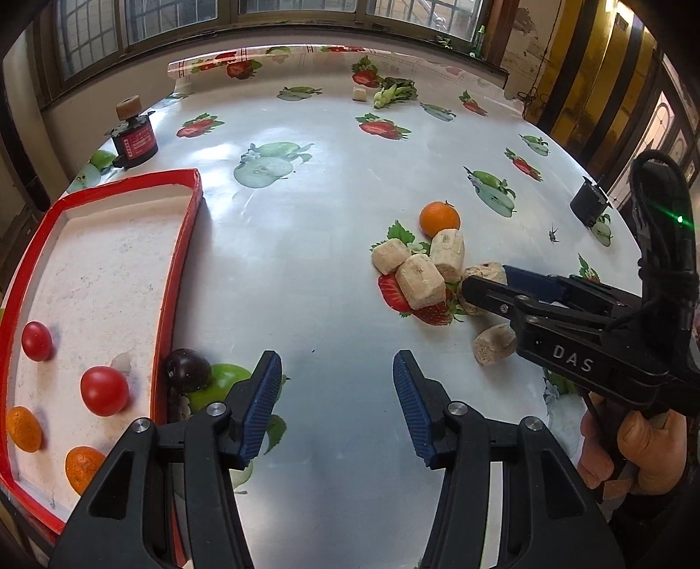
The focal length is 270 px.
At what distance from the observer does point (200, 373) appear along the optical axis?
0.124 meters

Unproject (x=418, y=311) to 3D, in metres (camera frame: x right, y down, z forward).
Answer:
(0.056, 0.017, 0.179)

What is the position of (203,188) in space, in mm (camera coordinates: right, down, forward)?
(-131, -97, 230)

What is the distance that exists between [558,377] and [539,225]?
195mm

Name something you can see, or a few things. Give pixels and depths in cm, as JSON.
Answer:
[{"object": "red-rimmed tray", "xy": [179, 262], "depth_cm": 15.9}, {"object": "black jar", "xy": [133, 140], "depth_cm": 22.5}, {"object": "dark plum", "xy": [187, 370], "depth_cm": 12.0}]

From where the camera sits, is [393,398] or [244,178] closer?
[393,398]

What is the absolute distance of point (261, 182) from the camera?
238mm

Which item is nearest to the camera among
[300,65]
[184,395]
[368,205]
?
[184,395]

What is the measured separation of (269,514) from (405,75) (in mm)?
713

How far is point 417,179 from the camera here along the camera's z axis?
0.264 metres

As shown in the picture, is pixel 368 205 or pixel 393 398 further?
pixel 368 205

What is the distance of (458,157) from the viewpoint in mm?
311

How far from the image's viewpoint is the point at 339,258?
19.7cm

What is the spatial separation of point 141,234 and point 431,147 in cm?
35.4

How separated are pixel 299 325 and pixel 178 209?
0.520ft

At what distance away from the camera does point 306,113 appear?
33.7 centimetres

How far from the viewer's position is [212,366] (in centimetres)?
14.6

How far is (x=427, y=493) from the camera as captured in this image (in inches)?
4.54
